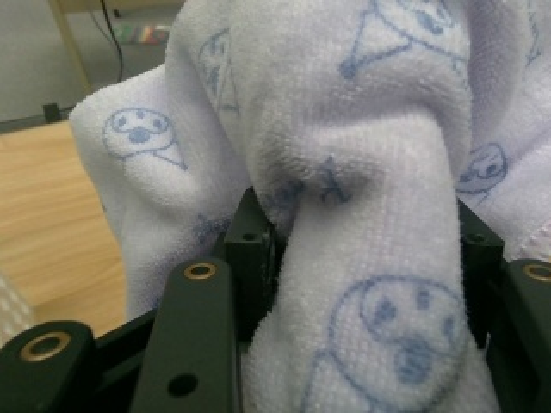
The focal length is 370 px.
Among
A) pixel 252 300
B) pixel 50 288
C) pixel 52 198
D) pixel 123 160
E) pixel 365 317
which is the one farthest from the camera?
pixel 52 198

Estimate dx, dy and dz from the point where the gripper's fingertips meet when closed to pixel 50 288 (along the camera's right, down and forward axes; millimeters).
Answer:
(-173, 50, 156)

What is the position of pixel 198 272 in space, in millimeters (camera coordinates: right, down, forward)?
(-16, 14, 78)

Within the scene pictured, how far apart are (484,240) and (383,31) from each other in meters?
0.047

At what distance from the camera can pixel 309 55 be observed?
6.7cm

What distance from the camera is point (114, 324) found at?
9.95 inches

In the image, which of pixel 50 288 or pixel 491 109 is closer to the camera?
pixel 491 109

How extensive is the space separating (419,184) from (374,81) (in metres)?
0.020

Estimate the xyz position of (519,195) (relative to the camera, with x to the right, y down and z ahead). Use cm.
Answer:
(6.4, -0.3, 9.3)

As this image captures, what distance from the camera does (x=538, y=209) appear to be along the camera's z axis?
91mm

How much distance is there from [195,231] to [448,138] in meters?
0.065

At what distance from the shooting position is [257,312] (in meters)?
0.079

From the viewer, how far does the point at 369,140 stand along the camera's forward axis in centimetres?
6.5

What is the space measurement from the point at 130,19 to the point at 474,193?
219.0cm

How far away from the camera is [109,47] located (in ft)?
5.721

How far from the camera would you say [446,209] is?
0.063 m

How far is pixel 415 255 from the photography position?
0.194 ft

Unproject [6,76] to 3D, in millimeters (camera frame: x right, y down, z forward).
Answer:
(-1063, -516, 1559)

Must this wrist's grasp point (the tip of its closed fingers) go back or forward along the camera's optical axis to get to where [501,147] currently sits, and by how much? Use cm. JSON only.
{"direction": "back", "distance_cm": 1.8}

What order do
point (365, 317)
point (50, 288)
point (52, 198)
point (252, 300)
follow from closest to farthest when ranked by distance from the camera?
point (365, 317) → point (252, 300) → point (50, 288) → point (52, 198)

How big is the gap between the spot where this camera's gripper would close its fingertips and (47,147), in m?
0.344

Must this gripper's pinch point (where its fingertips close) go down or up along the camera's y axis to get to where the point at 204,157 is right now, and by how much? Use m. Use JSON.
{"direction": "up", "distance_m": 0.019}

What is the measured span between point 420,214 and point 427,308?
15 mm

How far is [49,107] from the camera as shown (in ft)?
4.733

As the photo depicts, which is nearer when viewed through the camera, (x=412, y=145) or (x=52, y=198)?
(x=412, y=145)

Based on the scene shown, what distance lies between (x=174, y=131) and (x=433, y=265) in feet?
0.247
